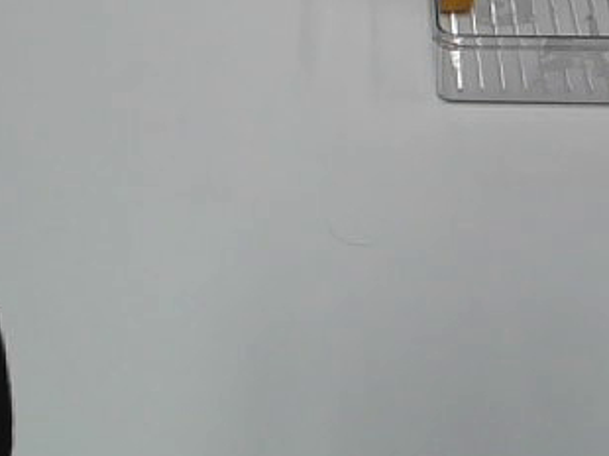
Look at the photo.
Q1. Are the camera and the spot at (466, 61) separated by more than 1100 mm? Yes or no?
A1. no

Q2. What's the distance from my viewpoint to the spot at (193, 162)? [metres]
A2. About 0.452 m.

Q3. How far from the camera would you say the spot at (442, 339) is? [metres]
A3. The spot at (442, 339) sits about 0.399 m away.

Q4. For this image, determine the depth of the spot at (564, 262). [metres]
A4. Maybe 0.419 m.

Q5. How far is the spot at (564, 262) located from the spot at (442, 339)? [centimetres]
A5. Around 6.7 cm, point to point.

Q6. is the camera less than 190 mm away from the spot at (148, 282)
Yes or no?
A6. no

